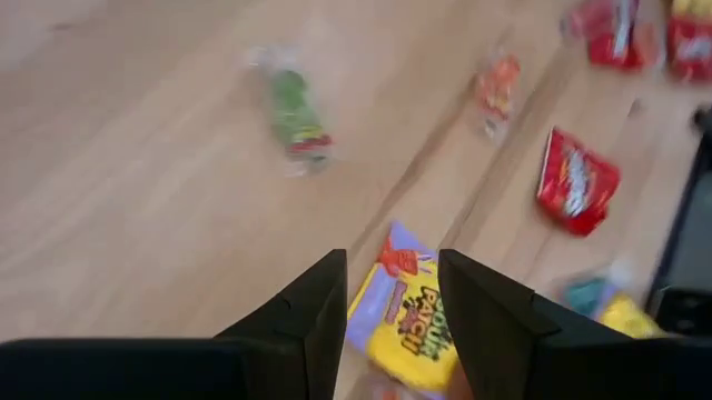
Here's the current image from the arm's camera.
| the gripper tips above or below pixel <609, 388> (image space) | Above. |
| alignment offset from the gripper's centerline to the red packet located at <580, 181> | Right by 15.8 cm; down by 2.2 cm. |
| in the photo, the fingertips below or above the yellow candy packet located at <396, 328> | Above. |
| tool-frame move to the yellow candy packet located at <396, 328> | Right by 1.1 cm; down by 8.3 cm; forward by 7.4 cm. |
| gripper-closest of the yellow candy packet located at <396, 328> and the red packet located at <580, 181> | The yellow candy packet. |
